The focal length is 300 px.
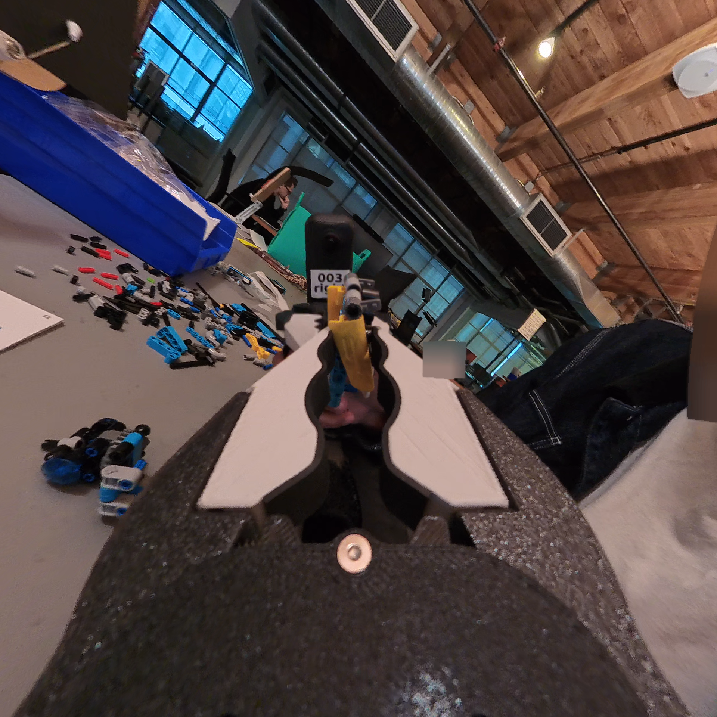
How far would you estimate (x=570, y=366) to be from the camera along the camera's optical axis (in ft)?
1.29

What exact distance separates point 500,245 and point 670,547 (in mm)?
5529

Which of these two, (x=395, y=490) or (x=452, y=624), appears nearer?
(x=452, y=624)

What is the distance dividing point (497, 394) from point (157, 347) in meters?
0.45

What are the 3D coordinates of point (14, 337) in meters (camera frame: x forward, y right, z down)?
(0.197, -0.225, -0.014)

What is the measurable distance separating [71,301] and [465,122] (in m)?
3.92

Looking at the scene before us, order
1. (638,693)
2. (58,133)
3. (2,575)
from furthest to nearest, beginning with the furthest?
(58,133) → (2,575) → (638,693)

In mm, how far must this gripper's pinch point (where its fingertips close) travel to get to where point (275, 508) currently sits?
101

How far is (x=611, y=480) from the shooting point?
31.0 centimetres

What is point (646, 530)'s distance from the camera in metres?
0.27

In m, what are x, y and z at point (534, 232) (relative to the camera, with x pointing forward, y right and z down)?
(3.470, 2.026, -1.458)

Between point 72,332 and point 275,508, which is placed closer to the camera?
point 275,508

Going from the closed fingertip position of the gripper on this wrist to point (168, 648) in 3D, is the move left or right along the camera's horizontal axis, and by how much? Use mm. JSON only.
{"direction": "left", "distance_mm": 26}

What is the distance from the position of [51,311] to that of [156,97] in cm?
406.6

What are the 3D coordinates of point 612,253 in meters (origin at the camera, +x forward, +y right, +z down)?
(3.964, 3.354, -1.385)

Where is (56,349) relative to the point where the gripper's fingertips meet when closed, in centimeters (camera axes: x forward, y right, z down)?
(6.1, -21.4, 0.8)

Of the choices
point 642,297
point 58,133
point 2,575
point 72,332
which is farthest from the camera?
point 642,297

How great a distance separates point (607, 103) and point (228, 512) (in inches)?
141.03

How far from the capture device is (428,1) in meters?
2.96

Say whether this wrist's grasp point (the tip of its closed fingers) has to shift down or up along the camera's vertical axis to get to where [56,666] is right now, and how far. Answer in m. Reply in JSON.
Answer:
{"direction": "down", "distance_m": 0.059}

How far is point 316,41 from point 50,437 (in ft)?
18.60

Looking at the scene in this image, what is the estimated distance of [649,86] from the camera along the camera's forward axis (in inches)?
80.43

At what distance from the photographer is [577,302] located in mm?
4163

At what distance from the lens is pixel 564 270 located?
150.02 inches

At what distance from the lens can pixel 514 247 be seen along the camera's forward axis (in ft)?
15.96

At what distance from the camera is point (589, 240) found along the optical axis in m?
4.04

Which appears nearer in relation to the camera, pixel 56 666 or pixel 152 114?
pixel 56 666
